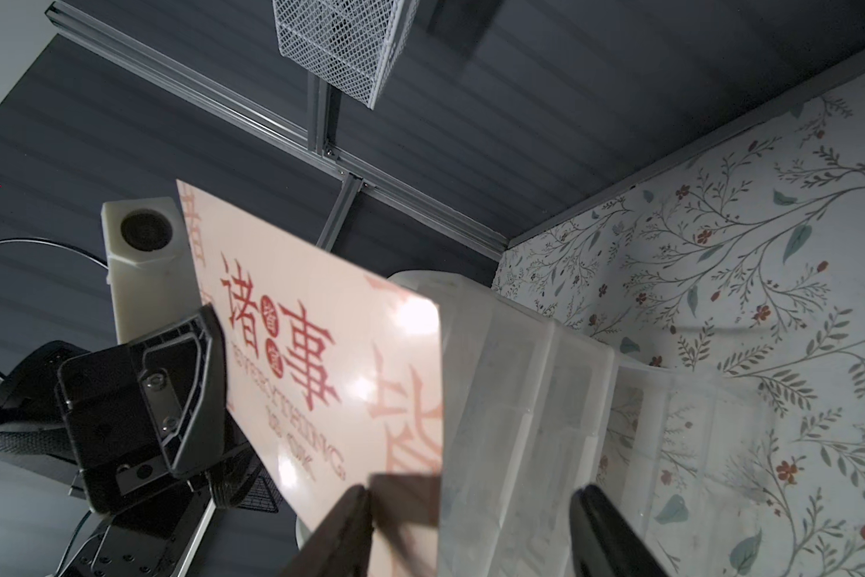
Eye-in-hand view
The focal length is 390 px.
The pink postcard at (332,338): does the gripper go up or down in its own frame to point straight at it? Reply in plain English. To aim directly at the pink postcard at (332,338), the end effector must shift, in its own frame, up.
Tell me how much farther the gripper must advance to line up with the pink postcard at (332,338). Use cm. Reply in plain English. Only counting the approach direction, the pink postcard at (332,338) is forward of the fingertip plane by 1.3 centimeters.
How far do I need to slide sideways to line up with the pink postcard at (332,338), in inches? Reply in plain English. In the left-right direction, the pink postcard at (332,338) is displaced from the claw by 1.3 inches to the left.
